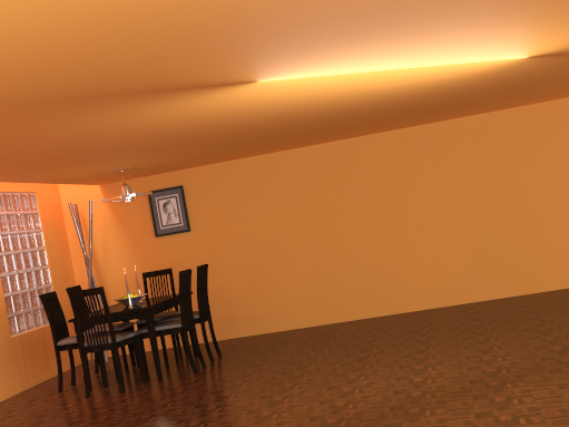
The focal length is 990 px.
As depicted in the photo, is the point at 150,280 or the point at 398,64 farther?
the point at 150,280

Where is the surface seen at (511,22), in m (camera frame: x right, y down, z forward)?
(0.97, -0.81, 4.33)

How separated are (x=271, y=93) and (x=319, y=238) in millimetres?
4384

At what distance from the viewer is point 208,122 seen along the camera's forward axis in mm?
6023

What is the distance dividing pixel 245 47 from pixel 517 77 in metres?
3.30

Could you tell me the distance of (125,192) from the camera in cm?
840

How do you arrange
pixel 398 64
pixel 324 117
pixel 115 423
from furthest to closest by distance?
pixel 324 117, pixel 115 423, pixel 398 64

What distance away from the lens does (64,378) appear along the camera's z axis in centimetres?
868

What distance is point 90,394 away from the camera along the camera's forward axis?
7407 mm

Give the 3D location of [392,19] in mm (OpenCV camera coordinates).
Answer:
(402, -722, 3756)

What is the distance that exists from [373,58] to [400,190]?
4.79 metres

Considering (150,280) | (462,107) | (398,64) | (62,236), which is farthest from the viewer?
(62,236)

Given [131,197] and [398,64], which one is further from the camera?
[131,197]

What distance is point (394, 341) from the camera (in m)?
7.52

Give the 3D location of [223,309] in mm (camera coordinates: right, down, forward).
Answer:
(-602, 941, 9647)

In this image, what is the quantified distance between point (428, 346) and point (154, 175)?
3.80 metres

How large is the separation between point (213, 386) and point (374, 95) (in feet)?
7.48

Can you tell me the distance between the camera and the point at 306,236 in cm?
950

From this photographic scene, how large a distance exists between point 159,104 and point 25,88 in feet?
3.76

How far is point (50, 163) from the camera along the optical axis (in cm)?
682

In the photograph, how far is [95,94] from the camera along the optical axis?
13.9 ft

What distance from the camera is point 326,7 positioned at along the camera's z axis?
3.32 metres

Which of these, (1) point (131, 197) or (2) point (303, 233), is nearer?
(1) point (131, 197)
